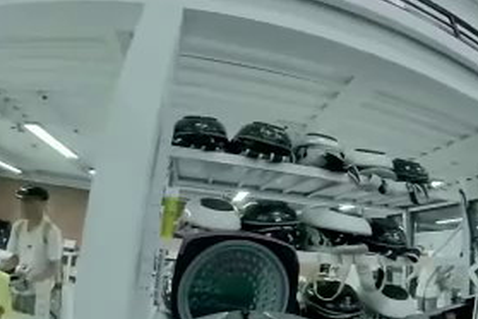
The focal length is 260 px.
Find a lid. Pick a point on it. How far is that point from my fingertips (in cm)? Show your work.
Where the fingertips would meet: pixel (261, 305), depth ≈ 11.0 cm
Lid: pixel (232, 280), depth ≈ 52.0 cm
Ahead = object depth - fingertip depth = 52.0 - 11.0 = 41.0 cm
Right of the fingertips ≈ -3.1 cm
Down from the fingertips ≈ 14.2 cm
Straight-line distance = sqrt(ahead^2 + right^2 + down^2) = sqrt(41.0^2 + (-3.1)^2 + 14.2^2) = 43.5 cm
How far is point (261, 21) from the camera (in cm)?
131.8
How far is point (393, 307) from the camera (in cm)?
130.8
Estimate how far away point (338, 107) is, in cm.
239.1
